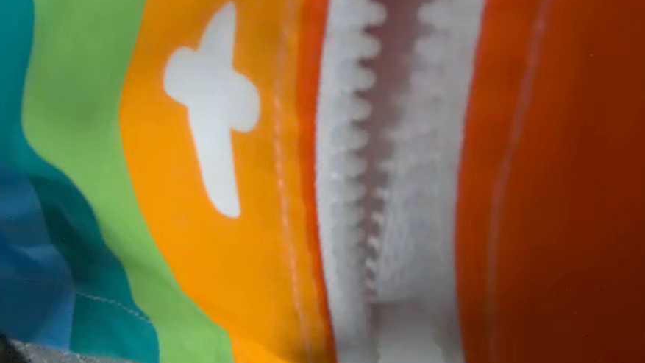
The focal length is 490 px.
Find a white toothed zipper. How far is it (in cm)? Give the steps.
Location: (390, 244)
Edge pixels: (316, 119), (462, 130)
Size in the image = √((462 − 316)² + (130 − 119)²) = 146 px
Real size ≈ 1.9 cm
Depth = focal length × real size / size in the image = 490 × 1.9 / 146 = 6.4 cm
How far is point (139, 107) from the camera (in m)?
0.09
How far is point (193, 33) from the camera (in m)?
0.07
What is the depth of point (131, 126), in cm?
8.9
